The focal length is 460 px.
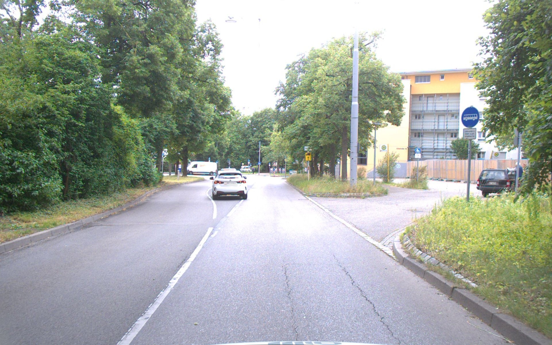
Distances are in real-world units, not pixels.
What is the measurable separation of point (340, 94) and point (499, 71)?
22.5 meters

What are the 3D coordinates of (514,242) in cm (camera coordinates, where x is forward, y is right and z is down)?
(770, 388, 115)

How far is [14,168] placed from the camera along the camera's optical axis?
11.8m

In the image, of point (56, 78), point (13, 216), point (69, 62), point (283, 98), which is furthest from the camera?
point (283, 98)

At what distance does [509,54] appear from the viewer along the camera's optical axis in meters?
6.70

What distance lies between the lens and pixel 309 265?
25.1ft

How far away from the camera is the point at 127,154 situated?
21900mm

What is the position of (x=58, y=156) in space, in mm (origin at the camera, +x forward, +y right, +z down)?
(13946, -6683, -367)

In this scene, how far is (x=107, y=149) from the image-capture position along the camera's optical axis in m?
18.5

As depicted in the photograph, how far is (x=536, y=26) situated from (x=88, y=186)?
52.6 feet

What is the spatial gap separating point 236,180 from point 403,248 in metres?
15.5

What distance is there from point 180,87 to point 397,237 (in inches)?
598

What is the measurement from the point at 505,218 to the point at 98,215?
11262mm

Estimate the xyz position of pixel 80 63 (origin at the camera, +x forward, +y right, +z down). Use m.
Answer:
(14.95, -6.46, -3.27)

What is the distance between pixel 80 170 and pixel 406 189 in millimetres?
21107

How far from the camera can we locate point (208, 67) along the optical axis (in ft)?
77.2

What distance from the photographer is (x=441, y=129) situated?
69392 mm

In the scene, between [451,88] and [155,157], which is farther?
[451,88]

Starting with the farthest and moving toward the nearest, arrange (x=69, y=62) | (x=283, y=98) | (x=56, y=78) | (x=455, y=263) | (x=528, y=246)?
(x=283, y=98) → (x=69, y=62) → (x=56, y=78) → (x=528, y=246) → (x=455, y=263)

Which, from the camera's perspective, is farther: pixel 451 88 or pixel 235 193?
pixel 451 88

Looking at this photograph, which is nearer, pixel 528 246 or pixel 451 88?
pixel 528 246

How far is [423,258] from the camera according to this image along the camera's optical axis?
7290 mm

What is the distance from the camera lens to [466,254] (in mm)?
6857
